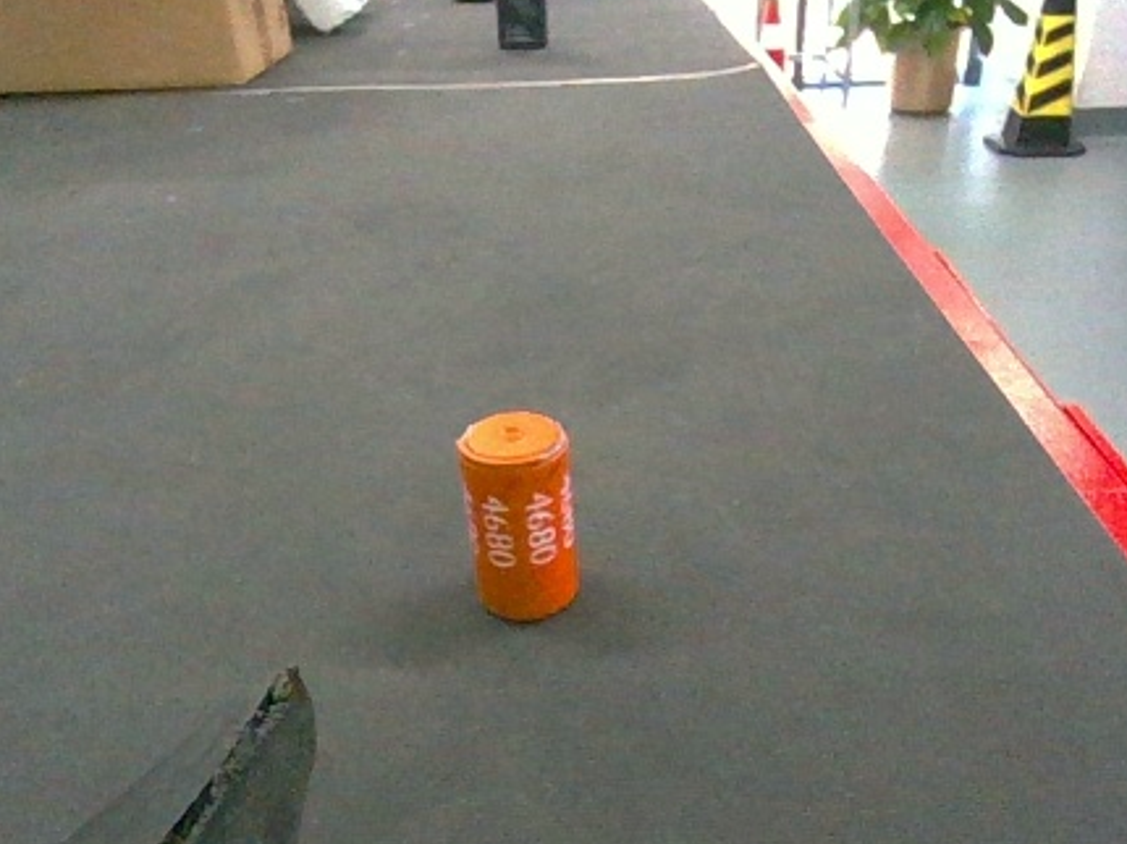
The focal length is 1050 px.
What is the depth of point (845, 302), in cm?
74.3
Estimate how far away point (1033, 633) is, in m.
0.431
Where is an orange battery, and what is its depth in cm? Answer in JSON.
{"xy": [515, 515], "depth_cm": 41.1}
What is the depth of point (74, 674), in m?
0.426
